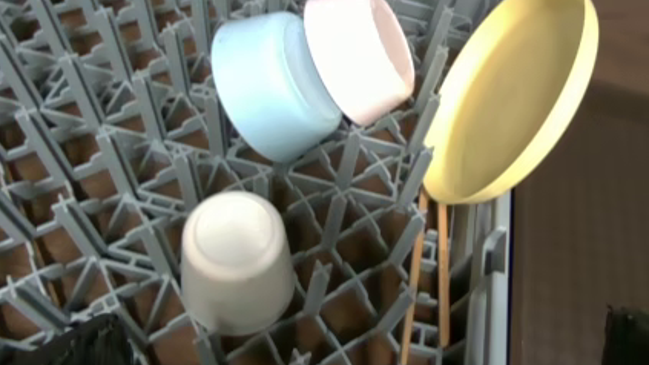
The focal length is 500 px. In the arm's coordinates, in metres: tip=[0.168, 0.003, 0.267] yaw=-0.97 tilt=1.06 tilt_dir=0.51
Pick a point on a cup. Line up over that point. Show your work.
Cup: pixel (237, 261)
Spot straight below the gripper: below the image
Gap right in the image ≈ -0.039 m
Gap up in the image ≈ 0.083 m
Image right, in the arm's axes = (cos(yaw), sin(yaw)) = (cos(-0.97), sin(-0.97)) = (0.565, -0.825)
Image up, in the arm's axes = (-sin(yaw), cos(yaw)) = (0.825, 0.565)
Move = gap right * image right + gap up * image up = -0.039 * (0.565, -0.825) + 0.083 * (0.825, 0.565) = (0.046, 0.079) m
Target = tip + move = (0.168, 0.003) + (0.046, 0.079) = (0.214, 0.082) m
Length of the move = sqrt(0.046^2 + 0.079^2) = 0.091 m
Already lined up (within 0.02 m)? 0.091 >= 0.02, so no
